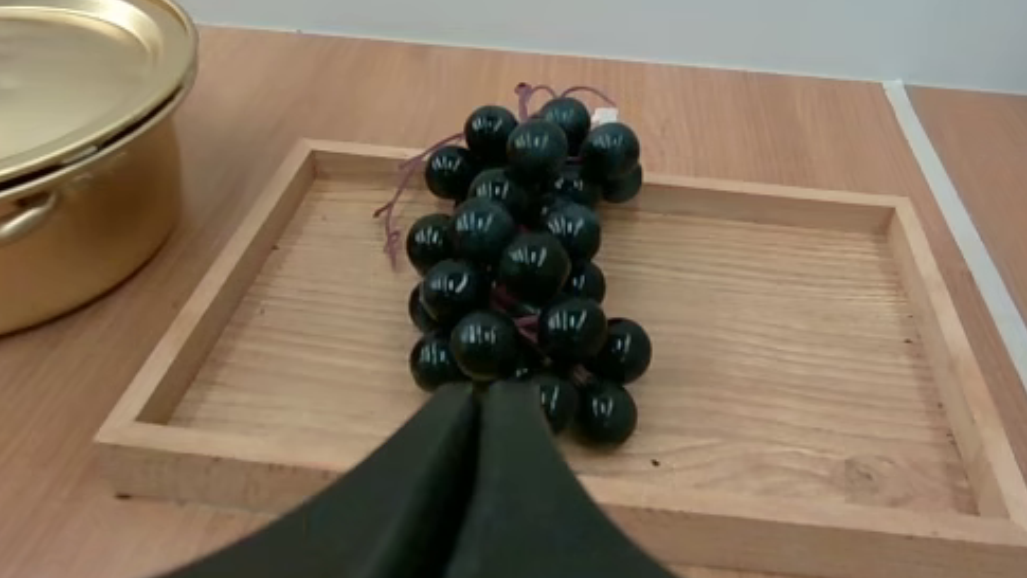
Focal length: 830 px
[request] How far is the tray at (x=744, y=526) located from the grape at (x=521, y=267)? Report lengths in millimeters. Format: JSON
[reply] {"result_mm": 95}
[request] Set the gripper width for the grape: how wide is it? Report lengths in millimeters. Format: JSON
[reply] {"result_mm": 20}
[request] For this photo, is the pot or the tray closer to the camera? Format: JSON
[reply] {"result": "tray"}
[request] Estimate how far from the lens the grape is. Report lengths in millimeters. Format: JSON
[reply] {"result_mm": 249}
